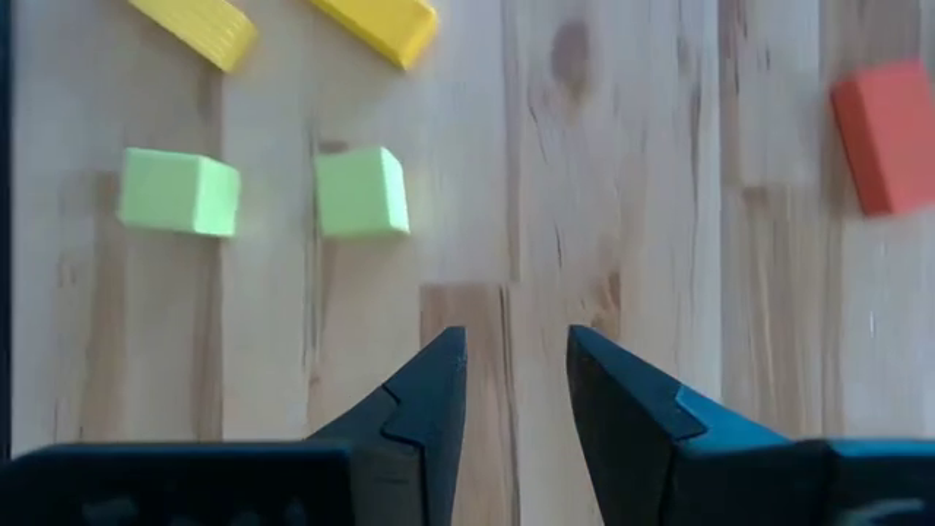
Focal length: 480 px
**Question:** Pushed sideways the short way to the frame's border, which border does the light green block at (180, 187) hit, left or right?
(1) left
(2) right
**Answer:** 1

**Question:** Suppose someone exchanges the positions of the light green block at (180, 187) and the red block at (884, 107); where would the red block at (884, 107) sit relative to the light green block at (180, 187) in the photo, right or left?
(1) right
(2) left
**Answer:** 2

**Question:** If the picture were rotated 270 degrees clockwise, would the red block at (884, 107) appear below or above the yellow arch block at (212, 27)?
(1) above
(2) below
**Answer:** 1

